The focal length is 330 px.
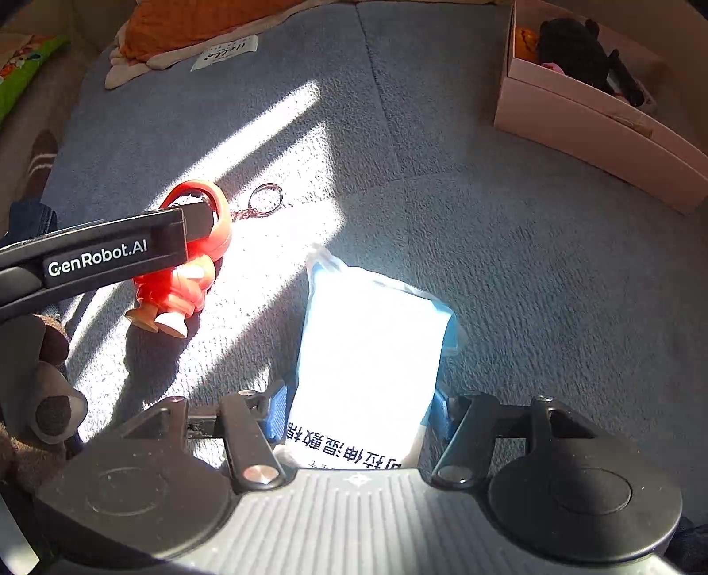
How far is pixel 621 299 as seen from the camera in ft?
0.507

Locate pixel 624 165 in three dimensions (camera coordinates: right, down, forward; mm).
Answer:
(205, -102, 176)

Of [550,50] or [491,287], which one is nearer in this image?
[491,287]

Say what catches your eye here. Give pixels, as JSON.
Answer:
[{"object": "black plush toy", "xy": [575, 49]}]

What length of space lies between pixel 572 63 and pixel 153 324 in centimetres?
37.5

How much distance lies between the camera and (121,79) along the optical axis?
322mm

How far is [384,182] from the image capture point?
0.653 feet

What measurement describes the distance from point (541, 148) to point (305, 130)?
0.588 ft

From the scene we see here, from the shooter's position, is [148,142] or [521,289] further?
[148,142]

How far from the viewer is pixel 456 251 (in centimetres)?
17.5

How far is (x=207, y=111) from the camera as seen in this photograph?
253 mm

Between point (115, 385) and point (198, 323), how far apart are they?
76 millimetres

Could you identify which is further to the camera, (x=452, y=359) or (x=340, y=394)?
(x=452, y=359)

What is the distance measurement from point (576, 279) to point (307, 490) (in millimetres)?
181

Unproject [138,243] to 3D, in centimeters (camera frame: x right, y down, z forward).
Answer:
(-8.3, -2.1, 10.4)

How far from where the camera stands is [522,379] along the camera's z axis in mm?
146

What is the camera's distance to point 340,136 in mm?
218

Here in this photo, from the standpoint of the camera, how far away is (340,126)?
0.222 meters
